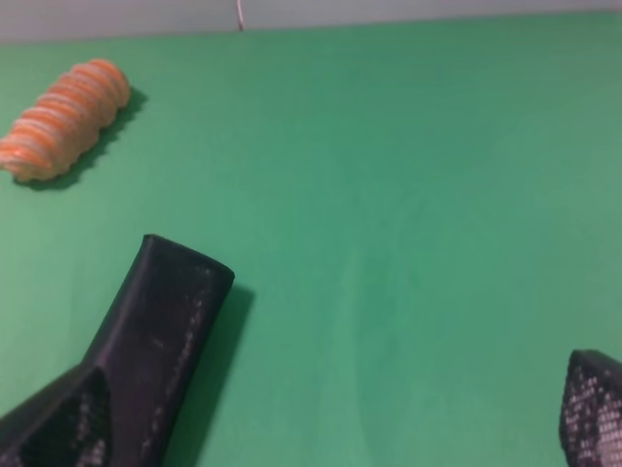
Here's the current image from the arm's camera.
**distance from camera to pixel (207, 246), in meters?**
Somewhere near 0.451 meters.

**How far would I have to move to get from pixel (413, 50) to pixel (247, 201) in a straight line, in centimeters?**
Roughly 26.8 centimeters.

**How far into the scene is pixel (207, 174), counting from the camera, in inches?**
Roughly 19.9 inches.

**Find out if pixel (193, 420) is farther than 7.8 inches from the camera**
yes

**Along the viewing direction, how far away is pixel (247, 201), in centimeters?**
Pixel (247, 201) sits about 48.1 centimeters away.

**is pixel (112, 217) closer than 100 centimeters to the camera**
yes

